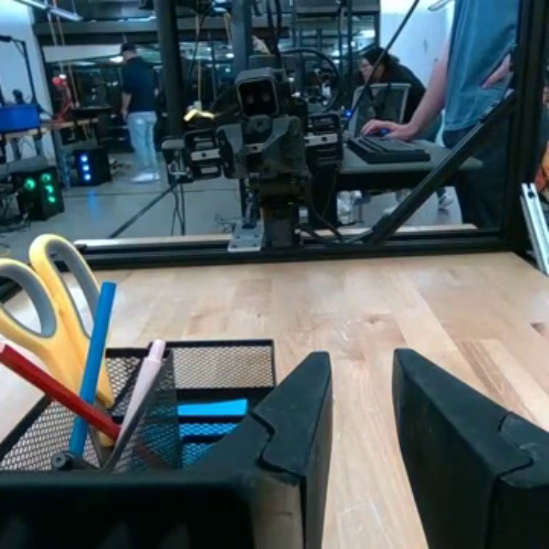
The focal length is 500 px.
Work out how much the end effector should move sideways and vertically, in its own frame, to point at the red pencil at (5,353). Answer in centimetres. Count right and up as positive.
(-13.3, -3.9)
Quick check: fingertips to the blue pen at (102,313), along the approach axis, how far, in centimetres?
13.7
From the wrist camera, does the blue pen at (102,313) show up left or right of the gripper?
left
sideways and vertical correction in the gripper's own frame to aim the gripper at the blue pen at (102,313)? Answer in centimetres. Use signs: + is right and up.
(-11.9, -4.8)
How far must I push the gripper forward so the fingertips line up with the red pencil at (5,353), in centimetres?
7.6
